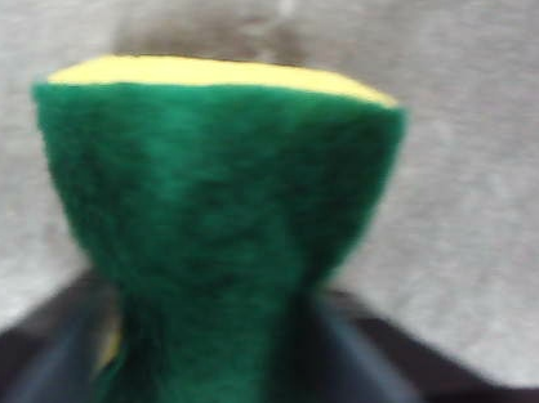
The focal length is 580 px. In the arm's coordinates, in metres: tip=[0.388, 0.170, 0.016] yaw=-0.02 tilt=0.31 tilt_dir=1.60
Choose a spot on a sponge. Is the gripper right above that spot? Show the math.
Sponge: at (219, 183)
Where the gripper would land: (201, 273)
Gap right in the picture ≈ 0.004 m
Gap up in the picture ≈ 0.024 m
Picture right, in the arm's axes = (cos(yaw), sin(yaw)) = (cos(-0.02), sin(-0.02)) = (1.000, -0.020)
Picture up, in the arm's axes = (-sin(yaw), cos(yaw)) = (0.020, 1.000)
Move = gap right * picture right + gap up * picture up = 0.004 * (1.000, -0.020) + 0.024 * (0.020, 1.000) = (0.004, 0.024) m
Goal = tip + move = (0.388, 0.170) + (0.004, 0.024) = (0.392, 0.194) m
Length of the move = sqrt(0.004^2 + 0.024^2) = 0.024 m
Lined up (within 0.02 m)? 0.024 >= 0.02, so no
